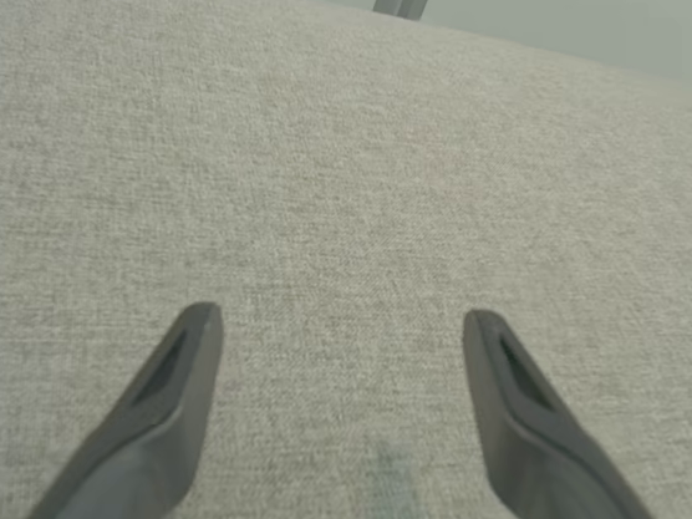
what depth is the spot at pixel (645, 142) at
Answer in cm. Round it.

28 cm

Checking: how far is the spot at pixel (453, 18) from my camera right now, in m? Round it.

0.67 m

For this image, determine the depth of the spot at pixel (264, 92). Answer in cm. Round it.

20 cm

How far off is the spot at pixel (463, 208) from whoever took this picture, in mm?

189 mm

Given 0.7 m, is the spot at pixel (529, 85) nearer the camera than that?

yes

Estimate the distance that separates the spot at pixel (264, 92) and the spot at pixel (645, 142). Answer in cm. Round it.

18 cm

